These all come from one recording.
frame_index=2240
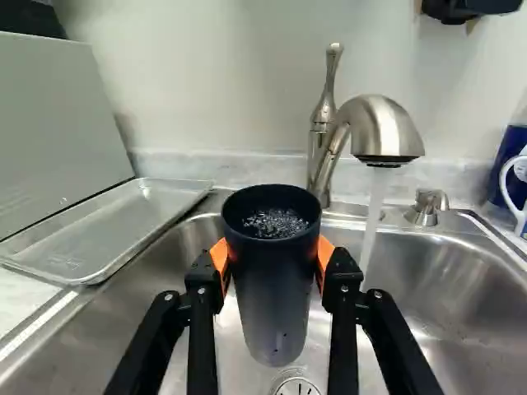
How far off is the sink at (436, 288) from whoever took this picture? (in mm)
348

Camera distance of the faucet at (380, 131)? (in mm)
150

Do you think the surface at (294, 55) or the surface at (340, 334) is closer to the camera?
surface at (340, 334)

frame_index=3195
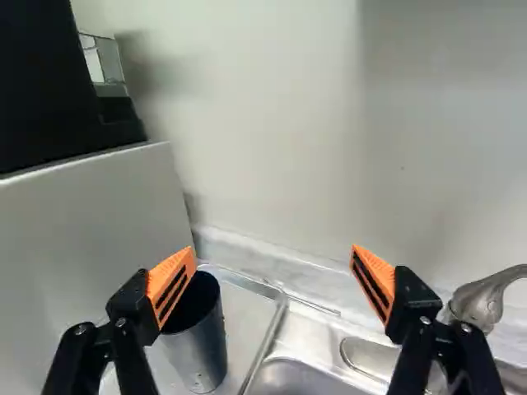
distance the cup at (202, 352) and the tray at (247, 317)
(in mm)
163

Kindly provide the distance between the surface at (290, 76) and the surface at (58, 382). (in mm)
365

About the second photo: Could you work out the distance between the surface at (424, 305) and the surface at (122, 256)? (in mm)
373

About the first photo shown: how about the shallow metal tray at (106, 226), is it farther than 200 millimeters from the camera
yes

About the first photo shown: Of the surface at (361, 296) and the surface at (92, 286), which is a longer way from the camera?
surface at (92, 286)

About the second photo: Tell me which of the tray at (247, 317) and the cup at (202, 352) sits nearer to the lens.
cup

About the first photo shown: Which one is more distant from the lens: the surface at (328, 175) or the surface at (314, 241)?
surface at (328, 175)

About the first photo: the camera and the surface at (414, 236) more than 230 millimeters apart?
yes

